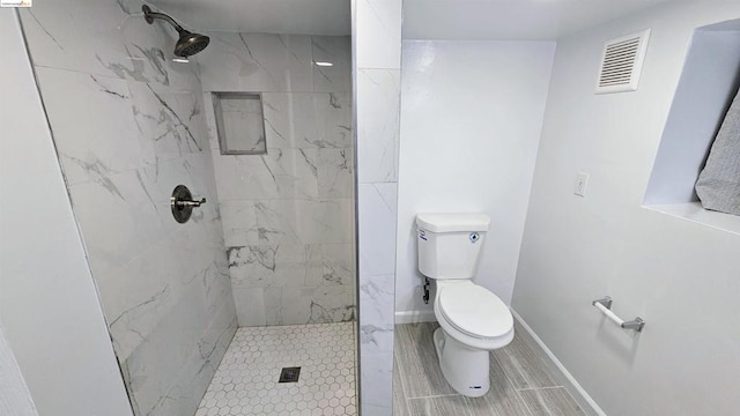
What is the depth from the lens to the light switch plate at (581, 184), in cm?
149.3
